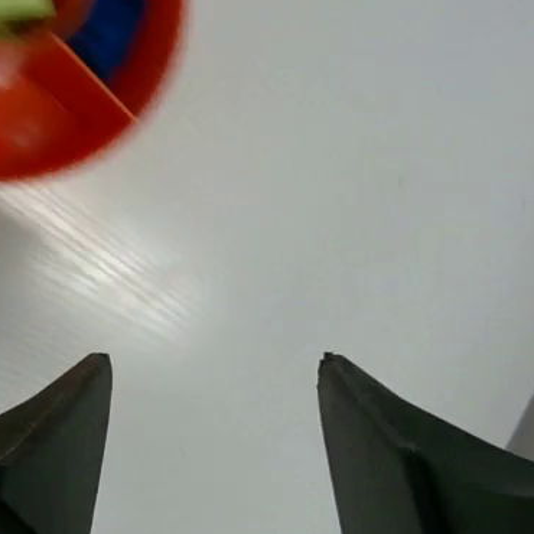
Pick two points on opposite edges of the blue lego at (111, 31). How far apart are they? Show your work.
Real size ≈ 2.0 cm
Edges: (88, 18), (131, 42)
Size in pixels = sqrt((131 - 88)^2 + (42 - 18)^2) = 49 px
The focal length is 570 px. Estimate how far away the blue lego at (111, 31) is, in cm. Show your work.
Depth = focal length * real size / size in pixels = 570 * 2.0 / 49 = 23.3 cm
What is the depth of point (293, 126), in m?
0.363
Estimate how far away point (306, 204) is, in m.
0.378
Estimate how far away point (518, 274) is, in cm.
49.6
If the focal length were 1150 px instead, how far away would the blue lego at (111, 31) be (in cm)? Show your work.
Depth = focal length * real size / size in pixels = 1150 * 2.0 / 49 = 46.9 cm
